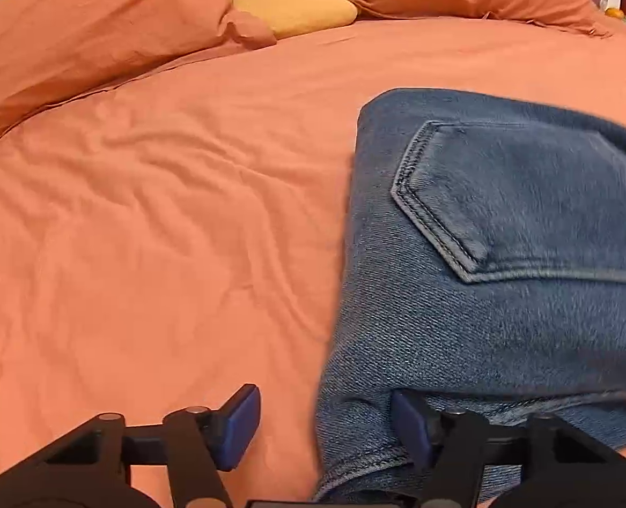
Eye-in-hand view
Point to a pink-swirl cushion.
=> not in this picture
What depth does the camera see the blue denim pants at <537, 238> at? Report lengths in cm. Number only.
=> 14.8
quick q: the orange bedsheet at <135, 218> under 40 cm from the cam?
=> yes
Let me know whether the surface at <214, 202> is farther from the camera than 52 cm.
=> no
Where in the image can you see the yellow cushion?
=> <293, 6>
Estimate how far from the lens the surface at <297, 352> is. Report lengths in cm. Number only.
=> 21.1
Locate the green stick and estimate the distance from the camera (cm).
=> green stick not found
